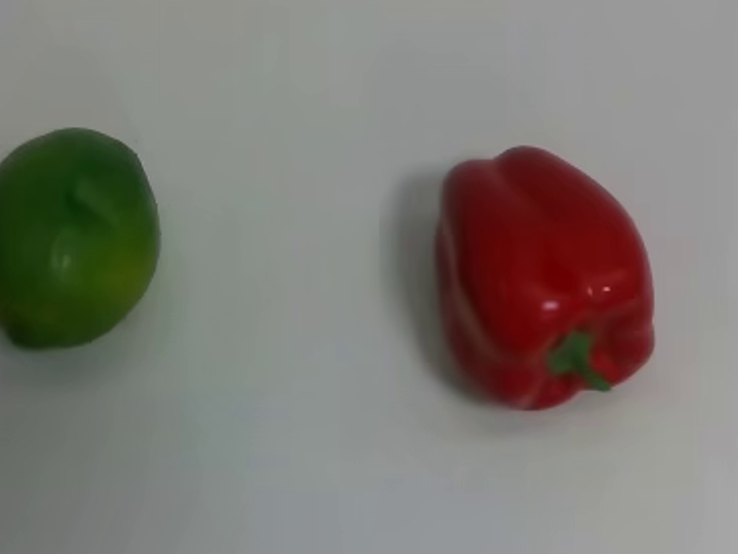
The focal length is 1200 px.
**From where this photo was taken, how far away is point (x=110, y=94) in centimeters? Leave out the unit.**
49.4

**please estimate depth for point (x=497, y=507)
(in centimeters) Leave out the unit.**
43.2

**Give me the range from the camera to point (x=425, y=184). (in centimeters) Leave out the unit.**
47.6

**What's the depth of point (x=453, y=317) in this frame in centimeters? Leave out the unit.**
42.1

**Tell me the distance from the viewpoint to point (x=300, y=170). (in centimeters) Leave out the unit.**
48.0

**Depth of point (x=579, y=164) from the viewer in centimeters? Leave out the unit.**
47.6

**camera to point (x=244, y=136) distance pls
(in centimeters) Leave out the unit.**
48.6

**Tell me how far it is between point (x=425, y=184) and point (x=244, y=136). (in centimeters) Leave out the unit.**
7.6

